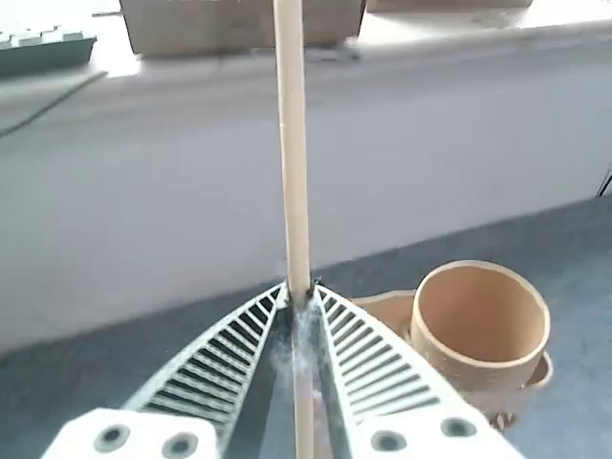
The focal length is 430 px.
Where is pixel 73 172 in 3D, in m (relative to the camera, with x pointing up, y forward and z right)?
(0.049, 0.383, -0.205)

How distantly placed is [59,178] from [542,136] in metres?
0.548

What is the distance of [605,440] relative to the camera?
0.374m

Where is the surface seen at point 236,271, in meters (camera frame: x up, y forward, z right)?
(-0.050, 0.510, -0.082)

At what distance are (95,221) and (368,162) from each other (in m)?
0.288

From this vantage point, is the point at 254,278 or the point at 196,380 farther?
the point at 254,278

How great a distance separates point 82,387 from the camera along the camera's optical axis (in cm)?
42.7

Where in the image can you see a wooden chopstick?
(290, 144)

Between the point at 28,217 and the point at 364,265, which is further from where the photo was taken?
the point at 364,265

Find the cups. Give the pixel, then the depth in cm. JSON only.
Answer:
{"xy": [479, 320], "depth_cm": 29.2}

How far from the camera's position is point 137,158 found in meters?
0.394

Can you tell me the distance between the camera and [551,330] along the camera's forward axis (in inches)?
18.56

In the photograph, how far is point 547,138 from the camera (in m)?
0.555

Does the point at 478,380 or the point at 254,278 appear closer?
the point at 478,380

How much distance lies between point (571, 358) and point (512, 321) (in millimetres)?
233

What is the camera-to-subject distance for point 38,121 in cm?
33.3

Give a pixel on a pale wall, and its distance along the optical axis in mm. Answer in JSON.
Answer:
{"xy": [429, 144], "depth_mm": 497}

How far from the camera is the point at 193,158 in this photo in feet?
1.350

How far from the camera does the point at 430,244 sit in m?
0.585

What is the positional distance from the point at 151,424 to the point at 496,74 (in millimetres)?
496
